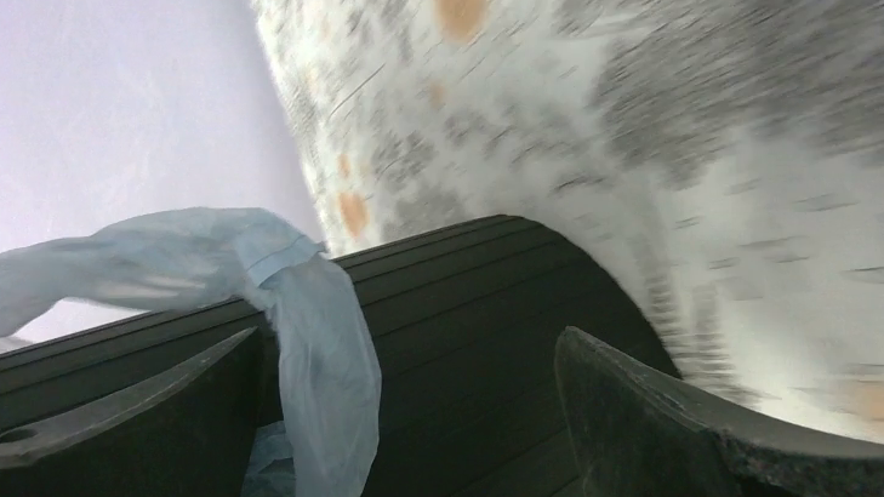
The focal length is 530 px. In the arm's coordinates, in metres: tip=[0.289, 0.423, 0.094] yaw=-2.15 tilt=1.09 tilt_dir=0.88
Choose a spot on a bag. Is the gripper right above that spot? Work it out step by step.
Bag: pixel (182, 258)
Where the gripper would land: (410, 340)
Offset right in the image ≈ -0.039 m
Offset up in the image ≈ 0.022 m
Image right, in the arm's axes = (cos(yaw), sin(yaw)) = (cos(-2.15), sin(-2.15)) = (-0.547, -0.837)
Image up, in the arm's axes = (-sin(yaw), cos(yaw)) = (0.837, -0.547)
Move = offset right × image right + offset up × image up = -0.039 × (-0.547, -0.837) + 0.022 × (0.837, -0.547) = (0.040, 0.021) m
New position = tip + move = (0.289, 0.423) + (0.040, 0.021) = (0.329, 0.444) m
Length of the move = √(0.040² + 0.021²) = 0.045 m
Lined up (within 0.02 m)? 0.045 ≥ 0.02, so no
